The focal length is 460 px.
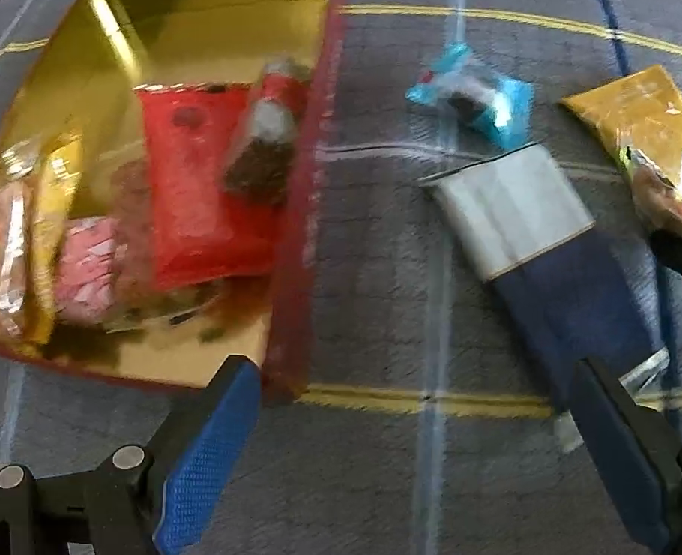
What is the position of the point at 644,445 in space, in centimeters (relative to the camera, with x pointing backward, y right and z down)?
(-6.7, 5.3, 3.2)

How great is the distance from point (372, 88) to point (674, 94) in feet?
0.535

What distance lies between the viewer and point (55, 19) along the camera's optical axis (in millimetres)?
298

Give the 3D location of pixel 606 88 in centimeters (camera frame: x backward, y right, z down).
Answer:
(-19.8, 13.7, -9.9)

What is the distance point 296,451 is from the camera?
0.556ft

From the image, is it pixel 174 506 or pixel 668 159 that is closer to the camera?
pixel 174 506

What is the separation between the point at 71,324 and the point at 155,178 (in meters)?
0.076

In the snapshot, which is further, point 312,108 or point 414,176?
point 414,176

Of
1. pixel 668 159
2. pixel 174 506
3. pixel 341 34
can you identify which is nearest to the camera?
pixel 174 506

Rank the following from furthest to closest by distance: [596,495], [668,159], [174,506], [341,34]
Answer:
[341,34] → [668,159] → [596,495] → [174,506]

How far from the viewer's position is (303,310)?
0.175 metres

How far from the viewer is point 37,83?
0.206 metres

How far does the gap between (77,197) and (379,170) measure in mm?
169

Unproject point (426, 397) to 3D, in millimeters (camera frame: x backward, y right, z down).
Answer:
(-169, 31, 46)

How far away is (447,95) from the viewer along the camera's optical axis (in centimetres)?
19.2

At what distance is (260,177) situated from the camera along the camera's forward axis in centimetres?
17.5

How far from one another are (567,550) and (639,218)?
0.142m

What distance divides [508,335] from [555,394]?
3.1 centimetres

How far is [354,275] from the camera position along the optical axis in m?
0.190

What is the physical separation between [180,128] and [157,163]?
2.1 centimetres

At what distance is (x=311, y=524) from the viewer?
0.520 ft

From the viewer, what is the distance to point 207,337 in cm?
19.1

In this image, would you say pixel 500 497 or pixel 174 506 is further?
pixel 500 497
